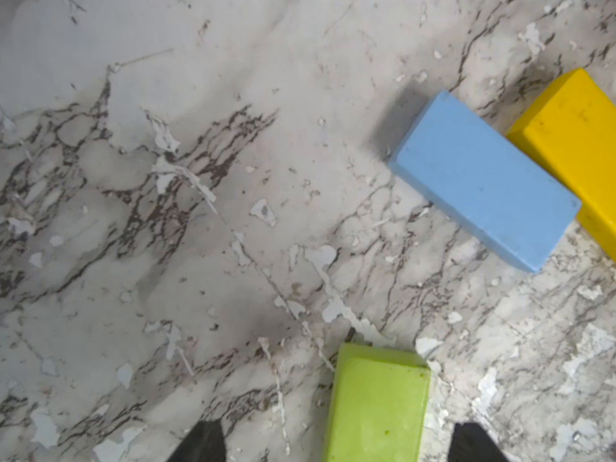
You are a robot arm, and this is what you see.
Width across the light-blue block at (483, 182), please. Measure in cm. around 3.1 cm
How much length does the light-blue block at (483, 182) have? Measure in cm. around 6.2 cm
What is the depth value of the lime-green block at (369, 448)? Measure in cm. around 13.3 cm
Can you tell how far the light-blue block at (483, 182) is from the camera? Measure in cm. around 13.9 cm
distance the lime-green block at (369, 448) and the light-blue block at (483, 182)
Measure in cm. around 8.9 cm
